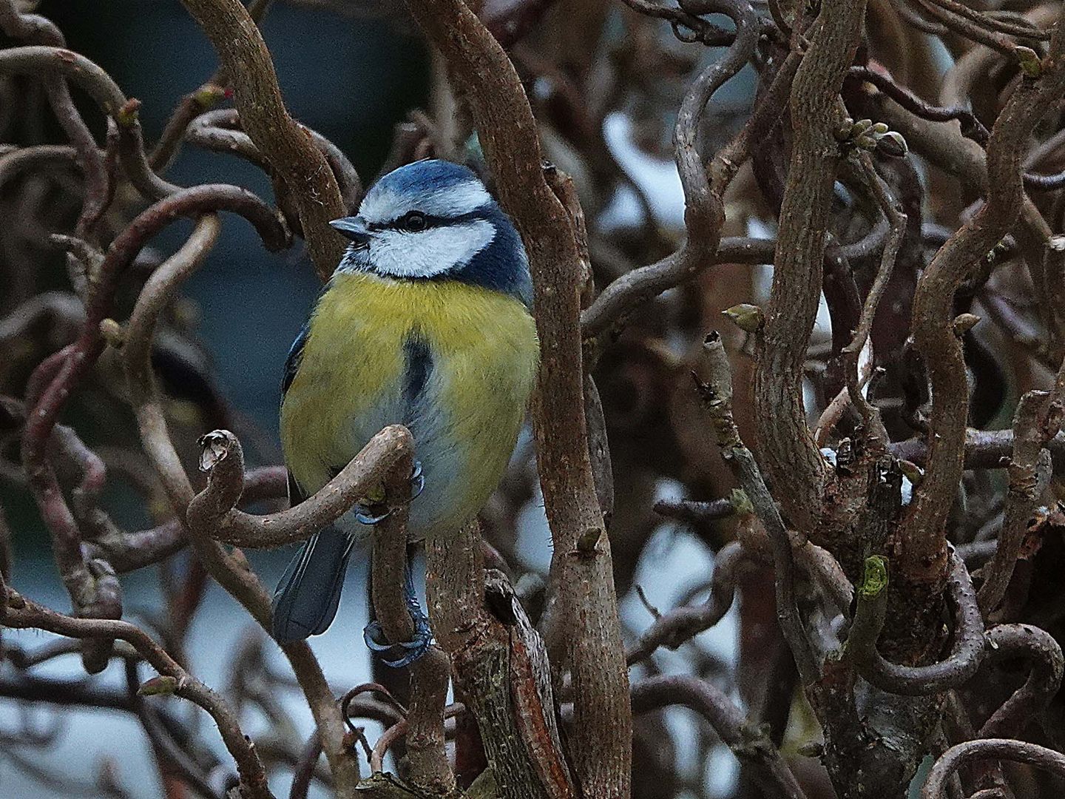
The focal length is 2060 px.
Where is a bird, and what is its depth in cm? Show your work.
Pixel: (408, 372)
Opposite edges: (319, 632), (464, 167)
Size in pixels = √((464 - 319)² + (632 - 167)²) = 487 px
True size ≈ 10.7 cm
Distance = focal length × true size / size in pixels = 2060 × 10.7 / 487 = 45.3 cm
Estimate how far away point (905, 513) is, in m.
0.394
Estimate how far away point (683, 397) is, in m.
0.572
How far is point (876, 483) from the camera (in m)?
0.391
